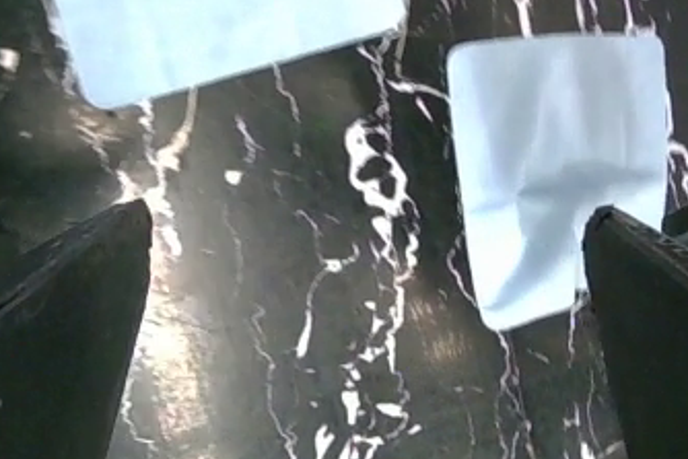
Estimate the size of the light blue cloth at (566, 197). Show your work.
Real span ~ 13.0 cm
Endpoints: (552, 36), (576, 299)
Span in the image = sqrt((576 - 552)**2 + (299 - 36)**2) = 264 px
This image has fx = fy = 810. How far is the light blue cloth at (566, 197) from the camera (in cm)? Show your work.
Distance = focal length * real span / span in the image = 810 * 13.0 / 264 = 39.9 cm
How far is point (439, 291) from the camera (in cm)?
35.9
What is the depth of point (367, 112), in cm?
33.9
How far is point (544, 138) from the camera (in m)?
0.39
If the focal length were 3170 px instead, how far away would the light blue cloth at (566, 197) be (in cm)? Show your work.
Distance = focal length * real span / span in the image = 3170 * 13.0 / 264 = 156.1 cm
